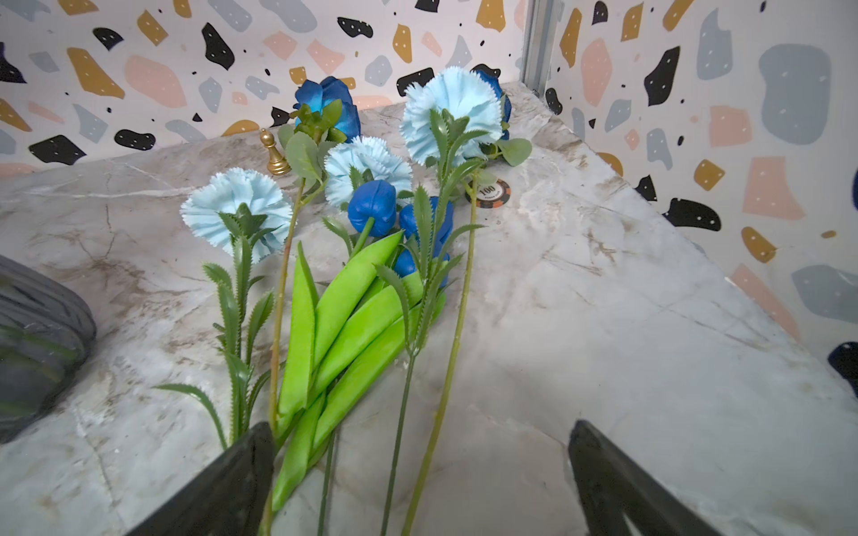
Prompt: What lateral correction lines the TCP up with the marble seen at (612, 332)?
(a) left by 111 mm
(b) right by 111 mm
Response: (b) right by 111 mm

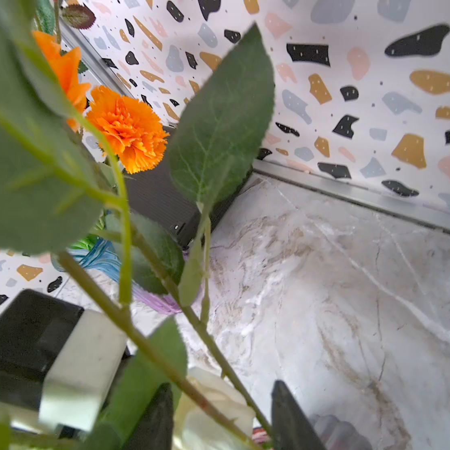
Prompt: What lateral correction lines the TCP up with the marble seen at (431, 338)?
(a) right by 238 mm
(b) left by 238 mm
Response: (a) right by 238 mm

